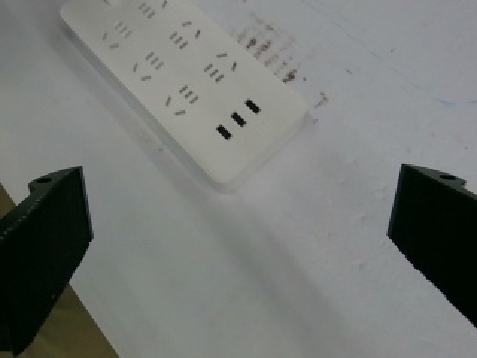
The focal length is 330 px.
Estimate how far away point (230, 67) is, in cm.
24.1
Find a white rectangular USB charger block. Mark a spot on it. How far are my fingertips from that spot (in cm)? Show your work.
Where the fingertips would meet: at (232, 197), depth ≈ 11.2 cm
White rectangular USB charger block: at (225, 108), depth ≈ 23.3 cm
Forward = object depth - fingertip depth = 23.3 - 11.2 = 12.1 cm
Right of the fingertips ≈ 0.5 cm
Down from the fingertips ≈ -5.7 cm
Distance = √(forward² + right² + down²) = √(12.1² + 0.5² + (-5.7)²) = 13.4 cm
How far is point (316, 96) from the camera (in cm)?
25.7
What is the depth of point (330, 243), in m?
0.228
